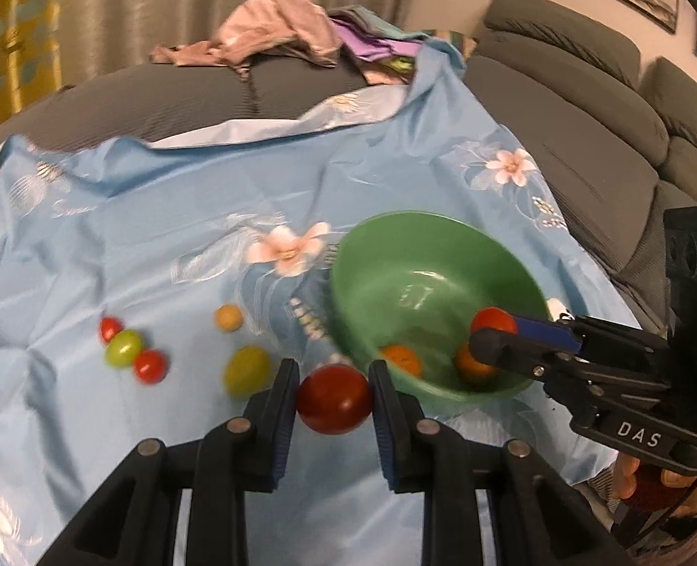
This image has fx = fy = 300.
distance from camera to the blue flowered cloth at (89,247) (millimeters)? Approximately 278 mm.
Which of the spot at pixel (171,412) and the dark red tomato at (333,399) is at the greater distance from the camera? The spot at pixel (171,412).
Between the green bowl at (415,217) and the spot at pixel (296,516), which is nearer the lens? The spot at pixel (296,516).
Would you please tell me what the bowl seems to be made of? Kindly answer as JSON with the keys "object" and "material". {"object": "bowl", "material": "plastic"}
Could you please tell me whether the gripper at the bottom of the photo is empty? No, it isn't empty.
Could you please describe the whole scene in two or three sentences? A black gripper is holding a round, dark red fruit that looks like a tomato above a blue cloth with pale flowers. Nearby is a green bowl with a few orange and red round items in or over it, another black gripper reaches in from the right, and several small red, green and yellow round items lie on the cloth. A dark grey sofa with a pile of clothes or fabric on it is in the background.
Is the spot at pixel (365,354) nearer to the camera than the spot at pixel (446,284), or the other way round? The spot at pixel (365,354).
